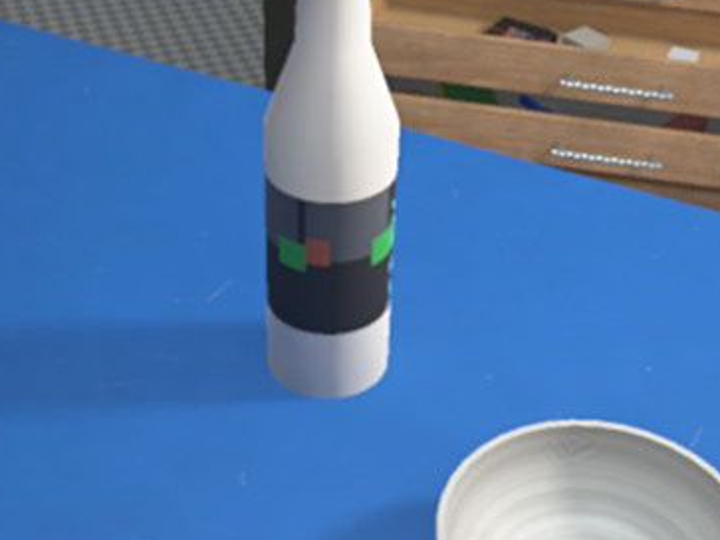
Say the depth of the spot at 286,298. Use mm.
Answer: 637
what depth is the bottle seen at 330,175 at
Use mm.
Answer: 587
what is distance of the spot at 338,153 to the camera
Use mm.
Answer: 582
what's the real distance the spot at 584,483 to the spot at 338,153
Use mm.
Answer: 182
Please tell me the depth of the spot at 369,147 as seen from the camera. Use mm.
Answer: 586
